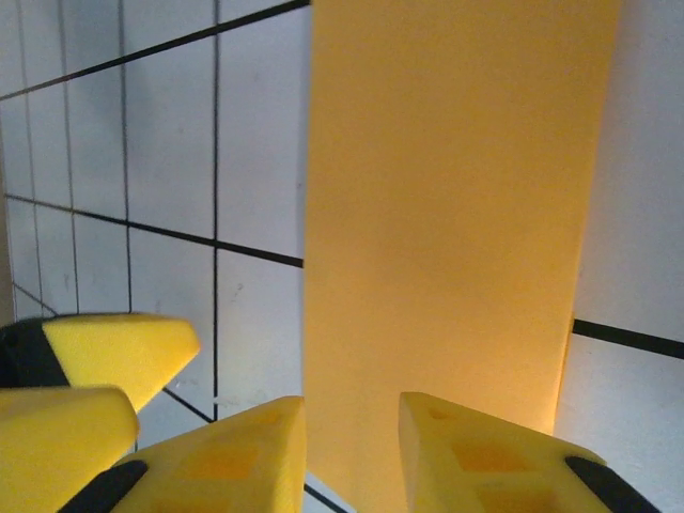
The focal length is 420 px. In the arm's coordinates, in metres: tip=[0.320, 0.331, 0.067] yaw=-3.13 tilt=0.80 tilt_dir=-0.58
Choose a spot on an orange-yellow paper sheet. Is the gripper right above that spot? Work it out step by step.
Orange-yellow paper sheet: at (456, 107)
Going straight down, the gripper lands at: (458, 361)
Gap right in the image ≈ 0.002 m
Gap up in the image ≈ 0.078 m
Image right, in the arm's axes = (cos(yaw), sin(yaw)) = (cos(-3.13), sin(-3.13)) = (-1.000, -0.012)
Image up, in the arm's axes = (-sin(yaw), cos(yaw)) = (0.012, -1.000)
Move = gap right × image right + gap up × image up = 0.002 × (-1.000, -0.012) + 0.078 × (0.012, -1.000) = (-0.001, -0.078) m
Goal = tip + move = (0.320, 0.331) + (-0.001, -0.078) = (0.319, 0.253) m
Distance to move = √((-0.001)² + (-0.078)²) = 0.078 m
Lined up (within 0.02 m)? 0.078 ≥ 0.02, so no
